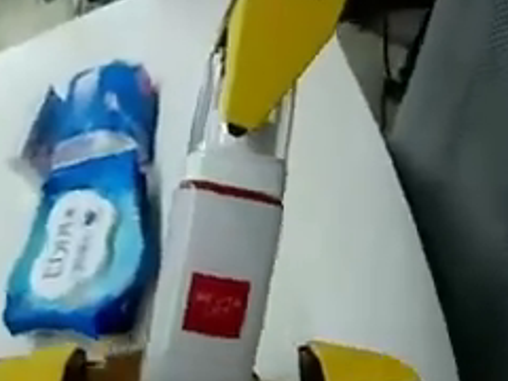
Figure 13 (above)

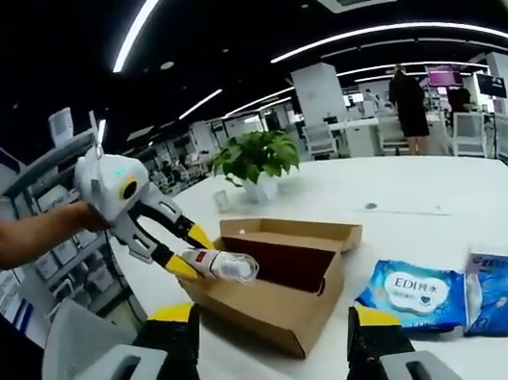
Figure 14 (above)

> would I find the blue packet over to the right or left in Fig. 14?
Right
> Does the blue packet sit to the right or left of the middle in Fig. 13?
Left
